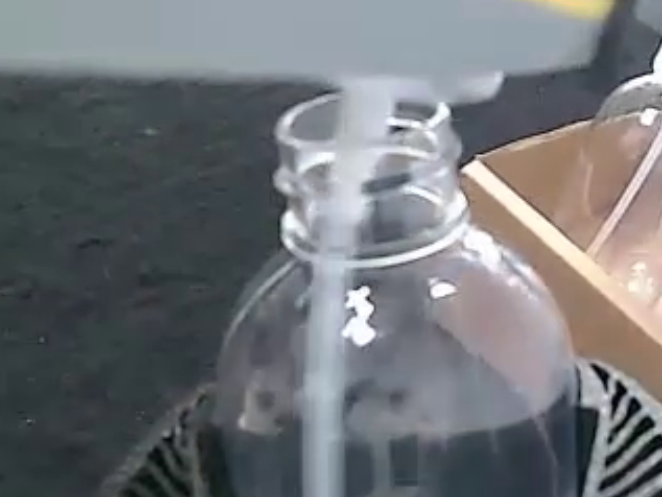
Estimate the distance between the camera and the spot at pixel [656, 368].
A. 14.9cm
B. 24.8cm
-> B
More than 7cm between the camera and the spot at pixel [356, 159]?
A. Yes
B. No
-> A
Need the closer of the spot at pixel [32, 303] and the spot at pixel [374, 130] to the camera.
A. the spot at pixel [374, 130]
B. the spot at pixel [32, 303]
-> A
